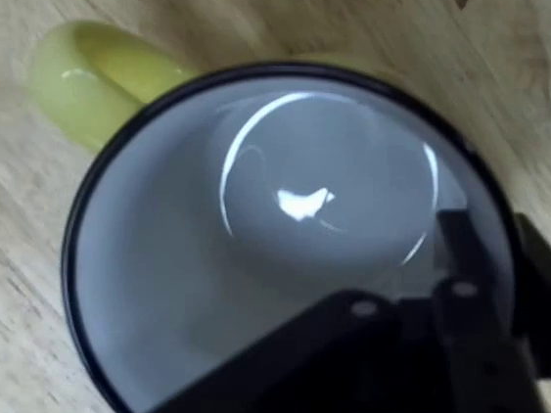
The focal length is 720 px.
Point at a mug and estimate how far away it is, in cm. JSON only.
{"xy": [276, 176], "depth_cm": 20.7}
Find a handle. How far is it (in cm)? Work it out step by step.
Position in the image: (103, 71)
Edges: (45, 113), (140, 39)
Apparent span = √((140 - 45)² + (113 - 39)²) = 120 px
Actual span ≈ 3.2 cm
Distance = focal length × actual span / apparent span = 720 × 3.2 / 120 = 19.2 cm
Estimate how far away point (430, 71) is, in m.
0.219
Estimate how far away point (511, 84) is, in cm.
22.0
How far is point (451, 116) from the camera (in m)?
0.223
